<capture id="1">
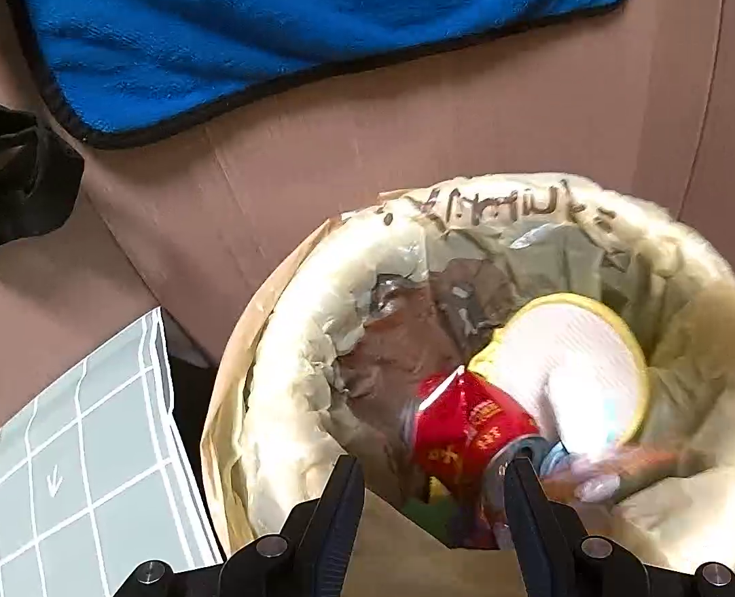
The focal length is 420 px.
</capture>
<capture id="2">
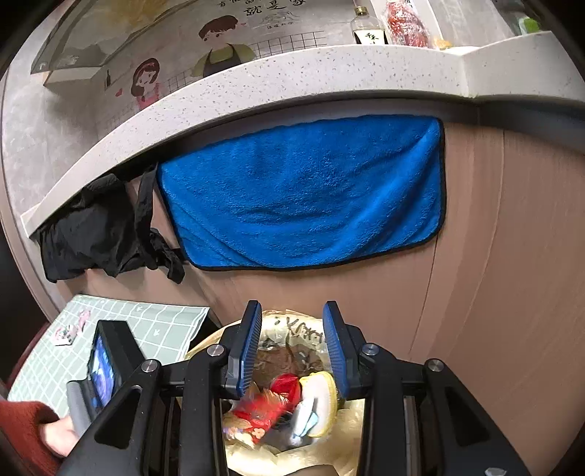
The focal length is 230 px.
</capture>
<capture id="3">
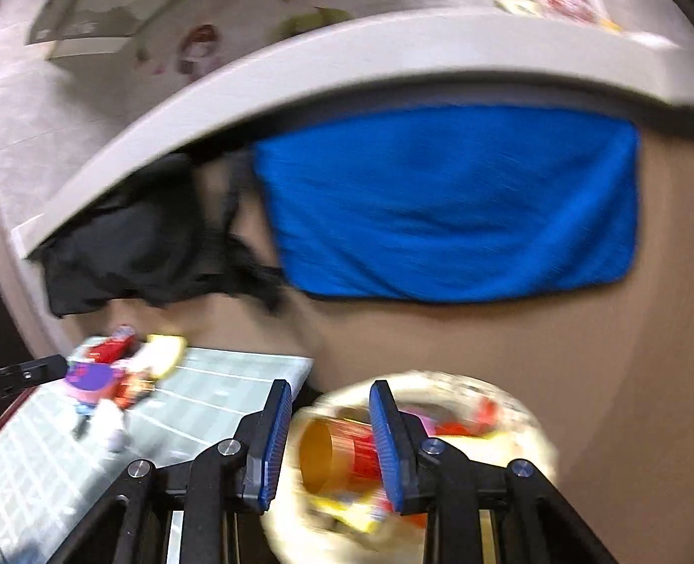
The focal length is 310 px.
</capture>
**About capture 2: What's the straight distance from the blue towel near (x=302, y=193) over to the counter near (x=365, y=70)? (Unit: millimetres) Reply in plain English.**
Around 149 millimetres.

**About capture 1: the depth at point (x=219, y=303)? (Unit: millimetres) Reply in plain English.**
The camera is 238 millimetres from point (x=219, y=303).

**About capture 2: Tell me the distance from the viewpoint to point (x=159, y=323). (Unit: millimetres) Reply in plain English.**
Maybe 348 millimetres.

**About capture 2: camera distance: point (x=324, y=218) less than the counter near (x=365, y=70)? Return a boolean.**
False

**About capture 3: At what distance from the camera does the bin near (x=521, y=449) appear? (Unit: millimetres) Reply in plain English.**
197 millimetres, roughly.

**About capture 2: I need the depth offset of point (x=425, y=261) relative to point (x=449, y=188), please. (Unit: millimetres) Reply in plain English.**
It's 53 millimetres farther away.

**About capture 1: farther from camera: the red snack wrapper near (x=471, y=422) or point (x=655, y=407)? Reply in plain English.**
The more distant is the red snack wrapper near (x=471, y=422).

